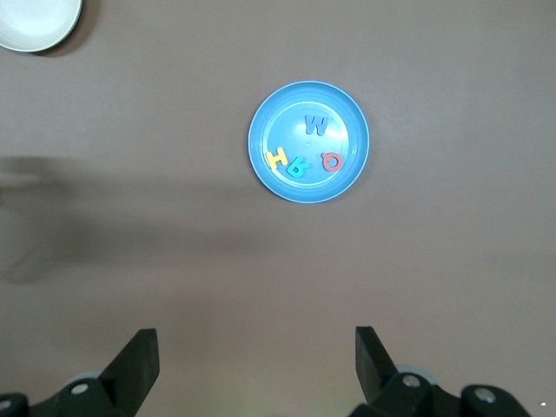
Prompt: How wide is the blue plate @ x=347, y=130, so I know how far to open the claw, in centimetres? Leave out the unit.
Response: 19.8

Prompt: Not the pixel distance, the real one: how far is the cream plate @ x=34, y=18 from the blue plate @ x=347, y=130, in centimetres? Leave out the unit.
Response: 55.2

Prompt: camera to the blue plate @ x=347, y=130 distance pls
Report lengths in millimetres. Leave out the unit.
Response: 560

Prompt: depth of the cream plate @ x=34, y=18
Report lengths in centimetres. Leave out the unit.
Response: 55.3

